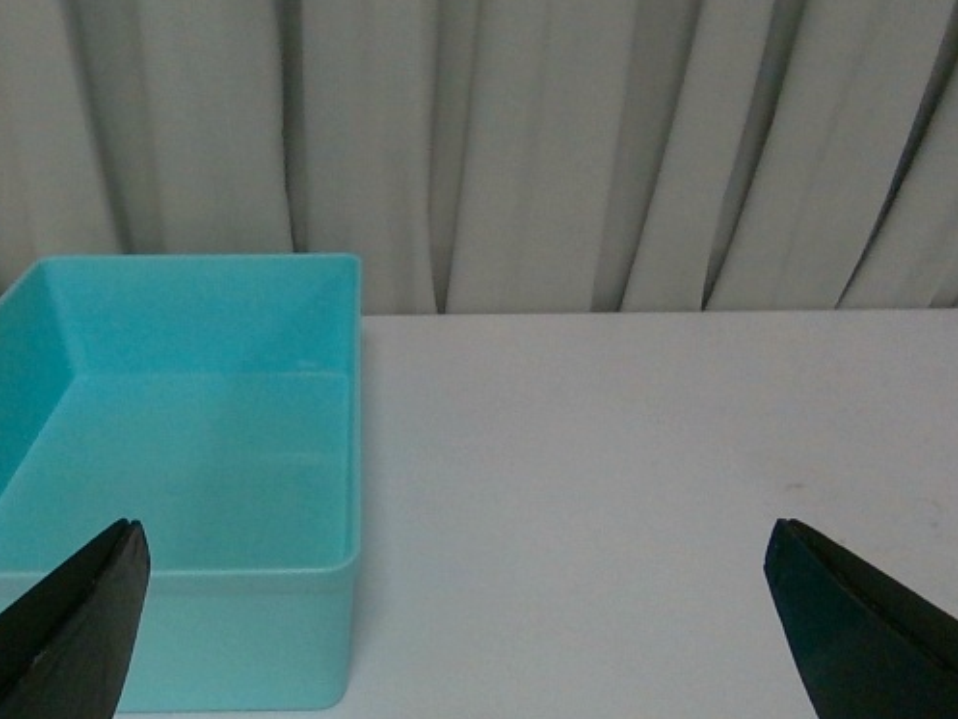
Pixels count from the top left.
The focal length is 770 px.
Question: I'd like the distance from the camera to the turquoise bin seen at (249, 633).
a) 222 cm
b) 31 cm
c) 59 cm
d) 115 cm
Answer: b

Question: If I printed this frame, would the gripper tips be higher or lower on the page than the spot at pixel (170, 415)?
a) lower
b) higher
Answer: a

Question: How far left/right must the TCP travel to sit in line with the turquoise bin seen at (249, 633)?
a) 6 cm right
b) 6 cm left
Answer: b

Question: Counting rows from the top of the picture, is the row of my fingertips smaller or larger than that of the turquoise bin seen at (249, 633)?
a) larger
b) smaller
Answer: b

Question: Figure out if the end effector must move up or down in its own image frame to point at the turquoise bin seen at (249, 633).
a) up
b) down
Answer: b

